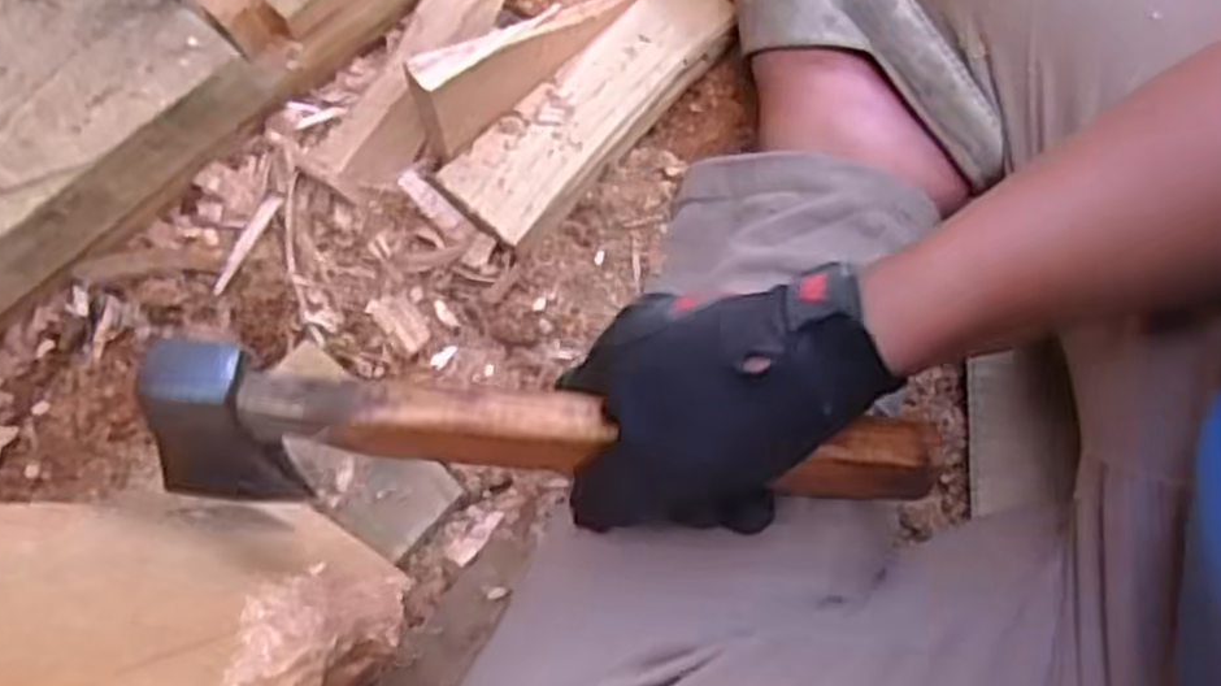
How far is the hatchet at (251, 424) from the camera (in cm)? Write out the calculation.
Endpoints: (136, 398), (930, 491)
Real span ≈ 32.7 cm
Span in pixels = √((930 - 136)² + (491 - 398)²) = 799 px
Focal length ≈ 1020 px
Distance from the camera = focal length × real span / span in pixels = 1020 × 32.7 / 799 = 41.7 cm
